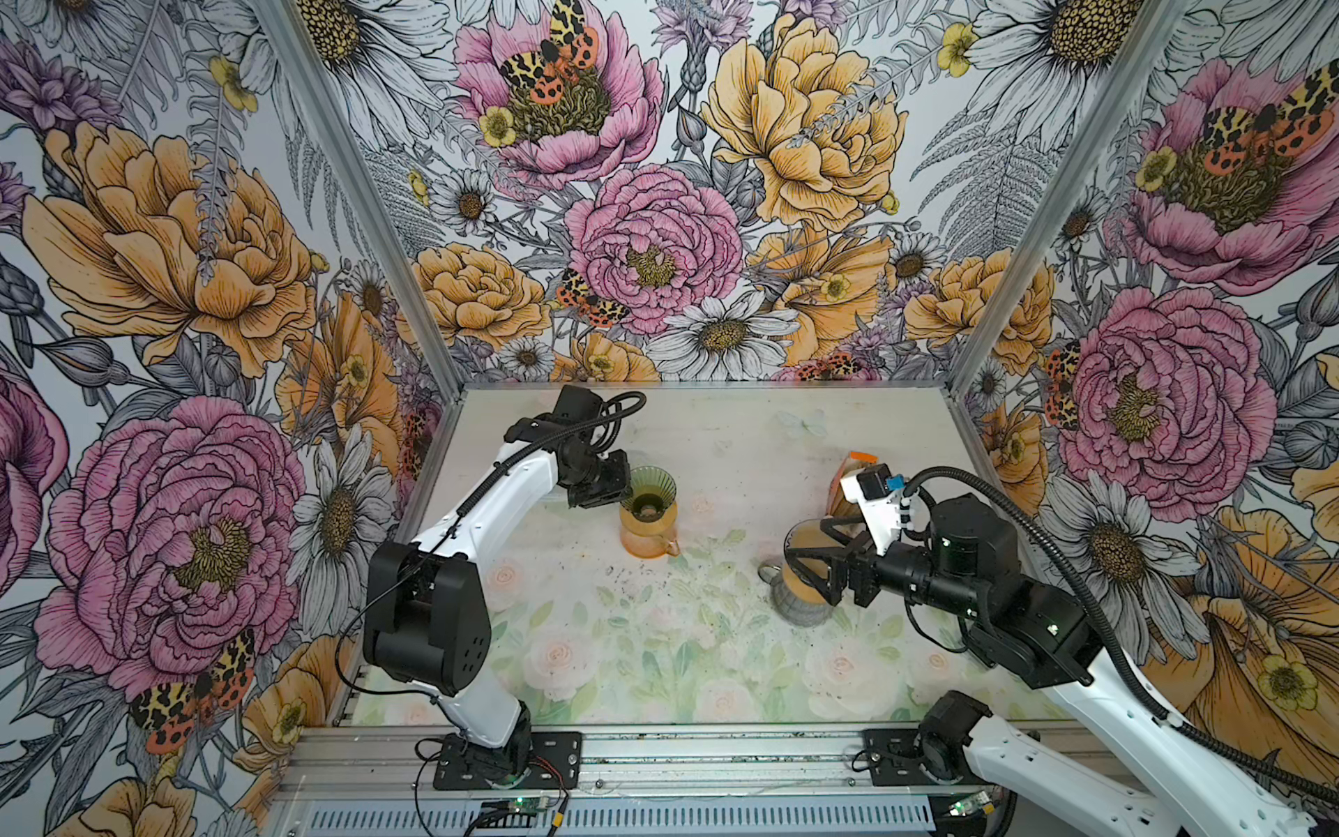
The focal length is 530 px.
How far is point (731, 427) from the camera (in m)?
1.178
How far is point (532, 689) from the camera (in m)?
0.817
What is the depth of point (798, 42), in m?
0.787
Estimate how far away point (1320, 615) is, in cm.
57.1
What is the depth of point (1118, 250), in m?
0.831
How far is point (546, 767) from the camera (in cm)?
73.9
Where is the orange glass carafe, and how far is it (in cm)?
(646, 547), 96.0 cm
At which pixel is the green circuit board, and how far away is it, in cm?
(960, 808), 72.2 cm
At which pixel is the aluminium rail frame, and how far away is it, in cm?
(801, 780), 74.1 cm
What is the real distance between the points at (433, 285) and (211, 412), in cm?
52.6
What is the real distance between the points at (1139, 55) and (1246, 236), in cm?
33.1
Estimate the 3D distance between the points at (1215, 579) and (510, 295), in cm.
122.0
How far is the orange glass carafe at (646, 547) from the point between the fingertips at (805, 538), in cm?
37.5
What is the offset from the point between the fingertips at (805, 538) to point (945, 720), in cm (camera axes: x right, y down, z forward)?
17.7, 22.9, 0.1
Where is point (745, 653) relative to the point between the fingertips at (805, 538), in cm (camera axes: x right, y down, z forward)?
-5.4, 22.1, 18.7
